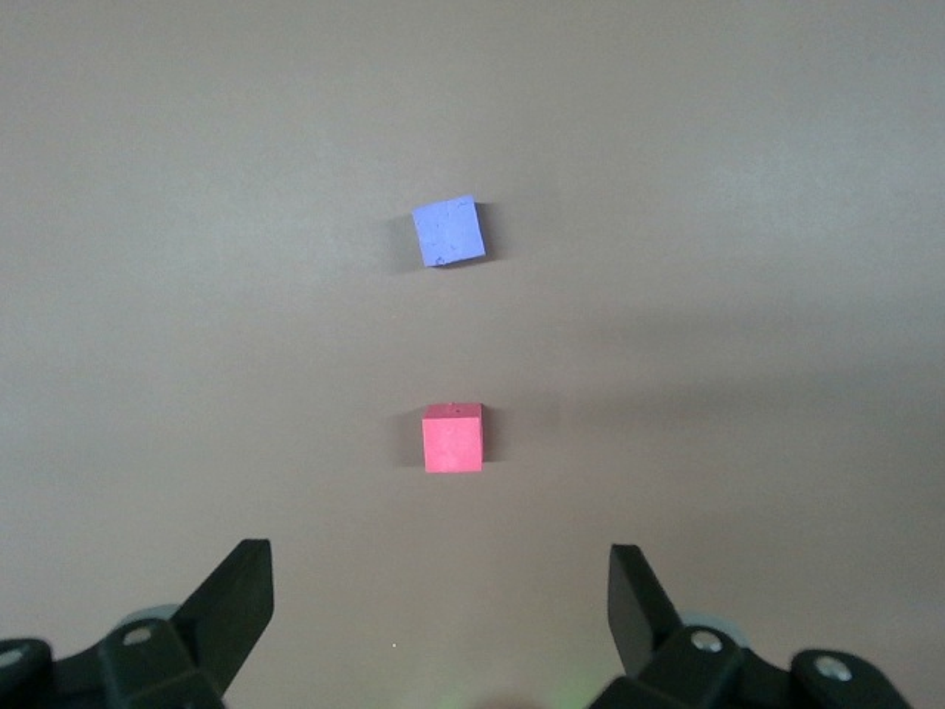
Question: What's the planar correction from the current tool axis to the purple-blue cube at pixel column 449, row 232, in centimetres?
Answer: You'd move 1.8 centimetres to the left and 15.3 centimetres up.

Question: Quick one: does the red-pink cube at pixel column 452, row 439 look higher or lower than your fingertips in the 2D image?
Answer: The red-pink cube at pixel column 452, row 439 is higher in the 2D image.

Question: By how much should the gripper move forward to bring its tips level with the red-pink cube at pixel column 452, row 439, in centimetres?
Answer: It's 43.1 centimetres.

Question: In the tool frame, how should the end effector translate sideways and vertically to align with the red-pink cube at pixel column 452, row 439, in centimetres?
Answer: To center the red-pink cube at pixel column 452, row 439 on the tool axis, the gripper moves 1.6 centimetres to the left and 5.8 centimetres down.

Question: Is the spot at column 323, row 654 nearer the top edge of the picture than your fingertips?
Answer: No.

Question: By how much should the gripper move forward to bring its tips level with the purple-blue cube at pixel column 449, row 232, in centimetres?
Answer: It's 41.4 centimetres.

